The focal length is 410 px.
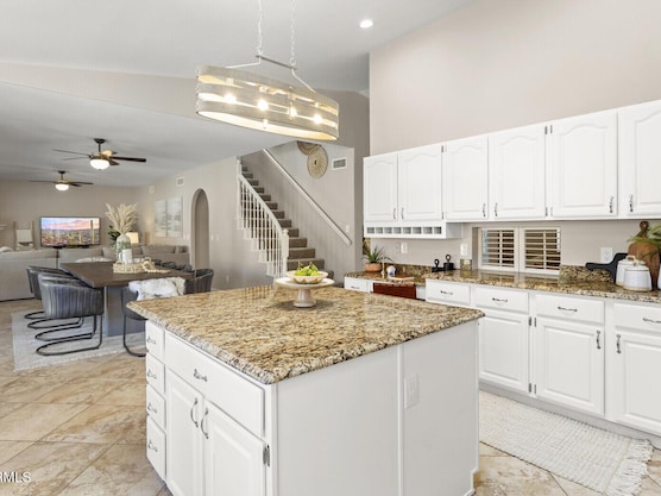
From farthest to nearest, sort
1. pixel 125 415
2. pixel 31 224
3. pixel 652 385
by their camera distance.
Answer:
pixel 31 224, pixel 125 415, pixel 652 385

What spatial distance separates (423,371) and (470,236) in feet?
8.28

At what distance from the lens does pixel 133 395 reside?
340cm

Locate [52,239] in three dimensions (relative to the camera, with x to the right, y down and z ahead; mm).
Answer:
(-8022, -240, 11777)

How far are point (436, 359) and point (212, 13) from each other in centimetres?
332

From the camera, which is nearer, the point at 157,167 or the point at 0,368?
the point at 0,368

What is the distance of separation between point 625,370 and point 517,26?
2.93 meters

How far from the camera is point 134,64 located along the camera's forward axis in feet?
14.9

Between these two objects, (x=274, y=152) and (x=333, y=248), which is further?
(x=274, y=152)

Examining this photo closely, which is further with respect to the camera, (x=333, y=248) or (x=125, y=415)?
(x=333, y=248)

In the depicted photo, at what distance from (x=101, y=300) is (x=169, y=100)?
2.55 metres

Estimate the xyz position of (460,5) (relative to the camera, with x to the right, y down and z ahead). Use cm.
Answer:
(124, -232, 393)

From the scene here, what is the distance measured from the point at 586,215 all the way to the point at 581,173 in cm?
31

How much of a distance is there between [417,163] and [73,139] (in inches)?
221

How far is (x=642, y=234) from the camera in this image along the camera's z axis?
2.95m

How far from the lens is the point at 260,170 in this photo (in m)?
9.66

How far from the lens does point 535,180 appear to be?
3263 mm

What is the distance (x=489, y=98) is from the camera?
3.85 meters

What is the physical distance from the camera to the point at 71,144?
6.85 metres

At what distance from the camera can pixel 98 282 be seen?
4.38 m

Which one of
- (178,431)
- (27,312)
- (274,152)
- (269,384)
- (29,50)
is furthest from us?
(274,152)

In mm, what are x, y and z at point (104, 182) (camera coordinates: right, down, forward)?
(-6486, -1870, 11675)

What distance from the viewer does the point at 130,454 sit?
2506 mm
